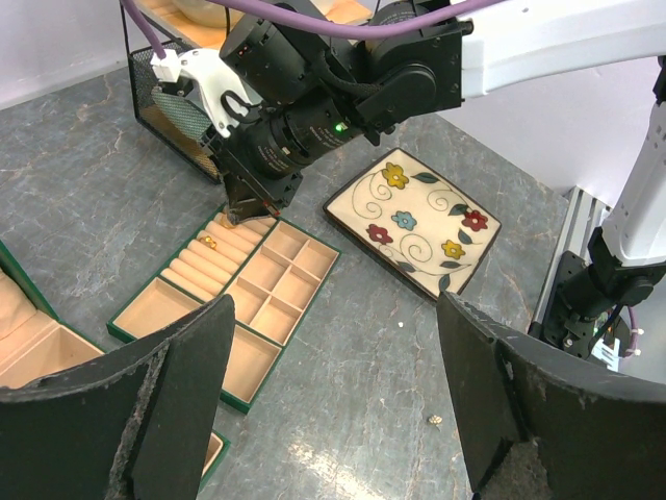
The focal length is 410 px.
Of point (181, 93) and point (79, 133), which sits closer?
point (181, 93)

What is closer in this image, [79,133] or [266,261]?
[266,261]

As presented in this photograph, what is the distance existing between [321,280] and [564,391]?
0.417 metres

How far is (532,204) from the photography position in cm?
72.2

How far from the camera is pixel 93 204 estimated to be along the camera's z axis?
46.4cm

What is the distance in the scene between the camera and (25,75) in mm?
528

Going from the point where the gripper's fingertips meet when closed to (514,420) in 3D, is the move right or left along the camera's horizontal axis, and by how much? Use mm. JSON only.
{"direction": "right", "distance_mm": 38}

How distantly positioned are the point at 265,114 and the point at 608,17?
0.253m

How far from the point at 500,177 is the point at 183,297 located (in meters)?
0.584

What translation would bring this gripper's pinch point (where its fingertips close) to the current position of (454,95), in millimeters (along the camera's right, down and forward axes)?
(84, -130, 141)

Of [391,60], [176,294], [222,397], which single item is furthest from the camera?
[176,294]

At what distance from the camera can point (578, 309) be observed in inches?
22.48

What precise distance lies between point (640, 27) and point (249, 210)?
34.8cm

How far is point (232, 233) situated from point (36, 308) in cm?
20.2

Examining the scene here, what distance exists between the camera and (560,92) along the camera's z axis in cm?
71.0

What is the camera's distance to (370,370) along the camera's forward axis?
0.449 m

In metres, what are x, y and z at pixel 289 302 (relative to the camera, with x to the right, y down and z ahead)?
(-0.056, 0.058, 0.461)

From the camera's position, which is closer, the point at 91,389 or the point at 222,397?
the point at 91,389

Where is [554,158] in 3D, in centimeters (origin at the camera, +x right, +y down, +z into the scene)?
(41.8, -18.0, 78.7)

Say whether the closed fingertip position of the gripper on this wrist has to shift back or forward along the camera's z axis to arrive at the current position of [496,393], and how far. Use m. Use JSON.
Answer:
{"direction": "back", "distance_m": 0.057}

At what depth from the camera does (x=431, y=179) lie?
0.654 m

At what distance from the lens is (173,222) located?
1.580ft

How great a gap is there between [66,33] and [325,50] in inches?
18.43

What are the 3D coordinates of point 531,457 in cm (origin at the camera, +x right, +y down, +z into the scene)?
(3.6, 3.9, 7.6)

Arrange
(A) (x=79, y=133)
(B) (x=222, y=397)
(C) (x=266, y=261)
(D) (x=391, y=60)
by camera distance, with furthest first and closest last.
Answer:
1. (A) (x=79, y=133)
2. (C) (x=266, y=261)
3. (B) (x=222, y=397)
4. (D) (x=391, y=60)

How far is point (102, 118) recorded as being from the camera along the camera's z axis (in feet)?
1.773

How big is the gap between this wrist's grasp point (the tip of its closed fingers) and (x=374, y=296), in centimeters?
36.3
